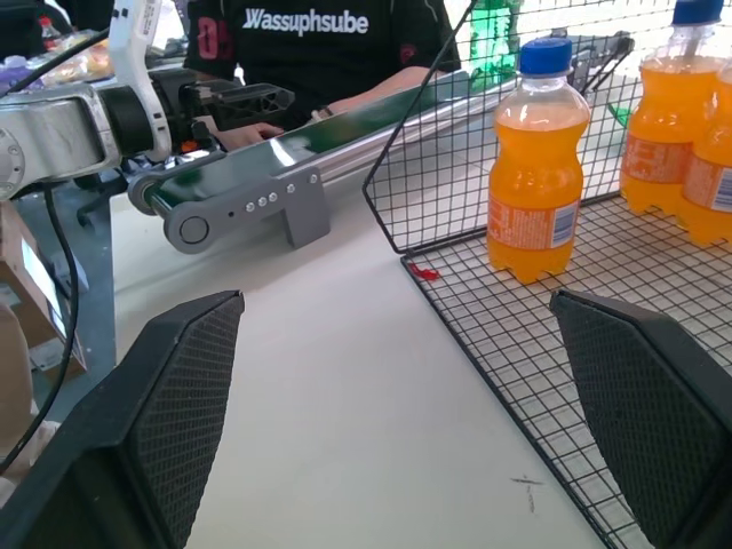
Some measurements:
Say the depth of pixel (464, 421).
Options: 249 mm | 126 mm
249 mm
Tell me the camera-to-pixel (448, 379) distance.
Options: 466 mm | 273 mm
273 mm
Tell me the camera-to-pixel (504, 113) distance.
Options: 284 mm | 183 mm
284 mm
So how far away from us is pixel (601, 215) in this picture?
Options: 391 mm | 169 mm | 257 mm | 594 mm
391 mm
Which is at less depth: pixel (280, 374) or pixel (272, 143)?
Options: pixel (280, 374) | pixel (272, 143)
pixel (280, 374)
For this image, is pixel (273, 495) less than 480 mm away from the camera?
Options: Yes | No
Yes
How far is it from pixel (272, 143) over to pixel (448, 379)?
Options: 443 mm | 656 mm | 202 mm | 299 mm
299 mm
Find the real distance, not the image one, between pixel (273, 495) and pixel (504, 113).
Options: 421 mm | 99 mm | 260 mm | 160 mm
260 mm
